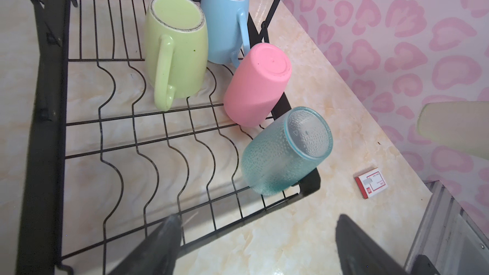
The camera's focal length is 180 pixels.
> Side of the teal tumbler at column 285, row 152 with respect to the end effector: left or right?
right
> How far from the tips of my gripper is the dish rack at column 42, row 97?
approximately 23.0 cm
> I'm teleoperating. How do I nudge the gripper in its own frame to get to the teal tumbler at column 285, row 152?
right: 2.8 cm, down: 2.3 cm, forward: 8.9 cm
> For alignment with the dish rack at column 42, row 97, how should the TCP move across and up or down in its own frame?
left: 20.4 cm, up: 2.7 cm
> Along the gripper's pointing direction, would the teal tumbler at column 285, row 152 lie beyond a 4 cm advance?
yes
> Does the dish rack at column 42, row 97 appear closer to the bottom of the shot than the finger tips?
no
